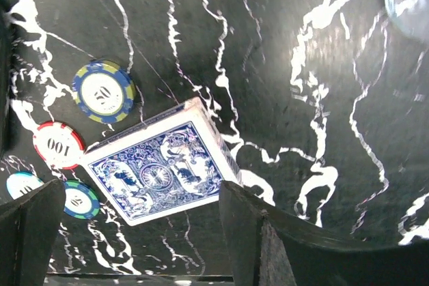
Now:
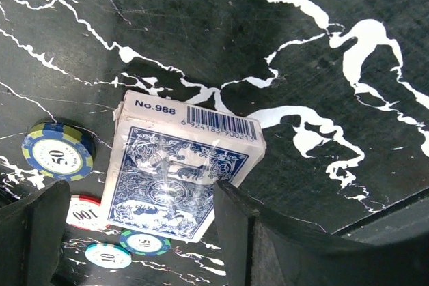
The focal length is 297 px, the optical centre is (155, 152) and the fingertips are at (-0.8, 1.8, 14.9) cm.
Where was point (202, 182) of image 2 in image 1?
[185, 187]
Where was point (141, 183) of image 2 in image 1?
[147, 158]
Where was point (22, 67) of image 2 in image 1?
[152, 24]
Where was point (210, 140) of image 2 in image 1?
[221, 165]
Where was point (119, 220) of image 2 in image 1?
[96, 171]
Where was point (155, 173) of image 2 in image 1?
[165, 159]
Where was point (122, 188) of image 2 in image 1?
[131, 151]
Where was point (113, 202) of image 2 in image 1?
[111, 156]
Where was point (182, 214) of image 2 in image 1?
[146, 198]
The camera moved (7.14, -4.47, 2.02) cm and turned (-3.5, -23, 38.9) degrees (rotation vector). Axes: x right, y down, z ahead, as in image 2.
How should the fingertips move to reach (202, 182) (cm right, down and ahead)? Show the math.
Same point in image 1: (185, 187)
Lens distortion: small
Corrected for the turn = (185, 187) rotated by (3.5, 23, -38.9) degrees = (320, 100)
Disparity in x = 320 − 202 = 118 px
Pixels from centre = 320 − 155 = 165 px
Depth = (focal length × move right − pixels from centre × move ahead) / disparity = (297 × 7.14 − 165 × 2.02) / 118 = (2120.58 − 333.3) / 118 = 1787.28 / 118 = 15.1 cm
Right of the camera = (x − centre x) × depth / focal length = (202 − 155) × 15.1 / 297 = 2.4 cm
Down from the camera = (y − centre y) × depth / focal length = (182 − 152) × 15.1 / 297 = 1.5 cm
From the fingertips = (right, down, depth) − fingertips = (2.4, 1.5, 15.1) − (-0.8, 1.8, 14.9) = (3.2, -0.3, 0.2) cm
If I closed now, would that point be between the fingertips? maybe
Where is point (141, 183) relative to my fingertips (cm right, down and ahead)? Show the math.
Same point in image 1: (147, 158)
Lens distortion: small
Corrected for the turn = (147, 158) rotated by (3.5, 23, -38.9) degrees = (262, 103)
Disparity in x = 262 − 141 = 121 px
Pixels from centre = 262 − 155 = 107 px
Depth = (focal length × move right − pixels from centre × move ahead) / disparity = (297 × 7.14 − 107 × 2.02) / 121 = (2120.58 − 216.14) / 121 = 1904.44 / 121 = 15.7 cm
Right of the camera = (x − centre x) × depth / focal length = (141 − 155) × 15.7 / 297 = -0.7 cm
Down from the camera = (y − centre y) × depth / focal length = (183 − 152) × 15.7 / 297 = 1.6 cm
From the fingertips = (right, down, depth) − fingertips = (-0.7, 1.6, 15.7) − (-0.8, 1.8, 14.9) = (0.1, -0.2, 0.8) cm
If I closed now, would that point be between the fingertips? maybe
